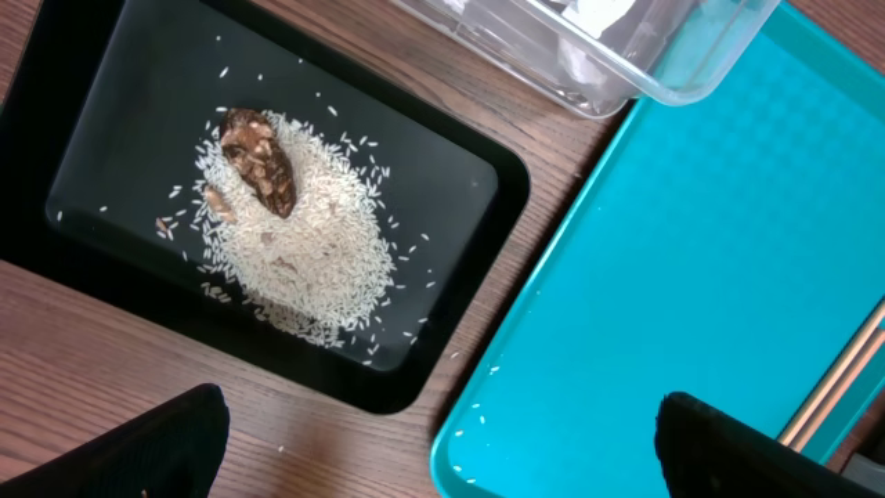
Looking through the camera, the black tray is about 26 cm away.
Looking through the camera, the small brown food scrap at (253, 152) is about 26 cm away.
The width of the small brown food scrap at (253, 152) is 3 cm.
Measured in 3D, the distance from the black tray at (118, 90) to the small brown food scrap at (253, 152) is 9 cm.
Lengthwise, the small brown food scrap at (253, 152) comes in at around 7 cm.
